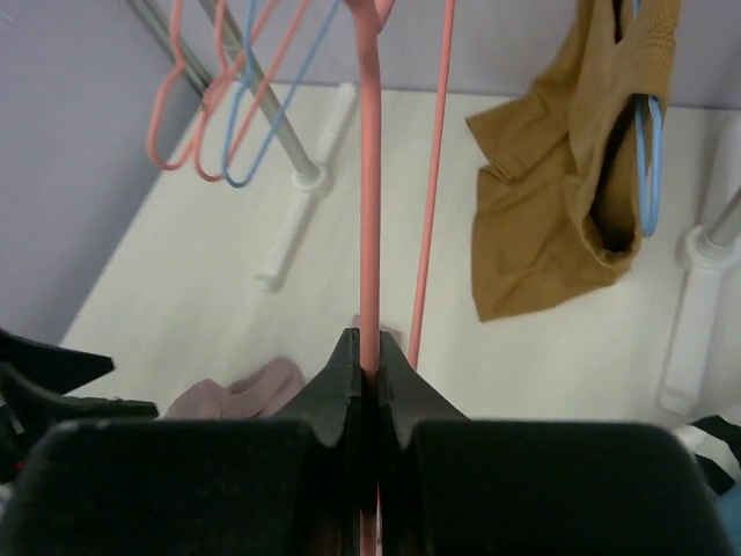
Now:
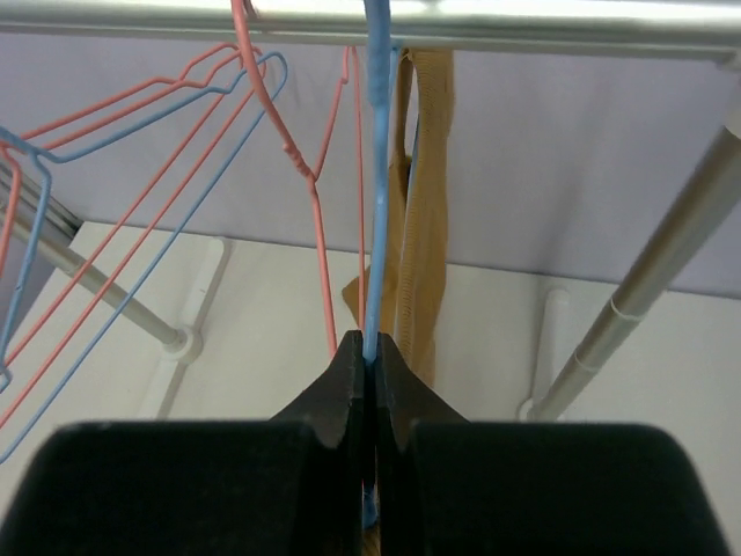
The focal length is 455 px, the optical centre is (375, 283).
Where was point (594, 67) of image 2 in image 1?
out of view
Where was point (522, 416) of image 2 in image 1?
[688, 244]
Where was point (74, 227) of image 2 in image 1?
[206, 84]
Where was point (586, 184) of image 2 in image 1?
out of view
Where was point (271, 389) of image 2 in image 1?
[403, 220]
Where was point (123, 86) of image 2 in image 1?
out of view
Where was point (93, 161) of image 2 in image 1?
out of view
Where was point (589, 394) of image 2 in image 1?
out of view
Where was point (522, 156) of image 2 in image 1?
out of view
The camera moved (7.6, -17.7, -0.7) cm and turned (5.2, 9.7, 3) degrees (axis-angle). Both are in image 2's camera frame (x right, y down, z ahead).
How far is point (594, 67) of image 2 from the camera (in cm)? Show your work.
Same point in image 1: out of view, so can't triangulate
Estimated depth: about 37.5 cm
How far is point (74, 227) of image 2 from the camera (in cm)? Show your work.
Same point in image 1: (206, 84)
Lens distortion: small
With the camera's turn undone = (206, 84) rotated by (-5.2, -9.7, -3) degrees = (110, 129)
Parallax in y = 129 - 227 = -98 px
Pixels from centre = 129 - 283 = -154 px
Depth = (focal length * move down - pixels from centre * move ahead) / parallax = (455 * (-17.7) - (-154) * (-0.7)) / (-98) = (-8053.5 - 107.8) / (-98) = -8161.3 / (-98) = 83.3 cm
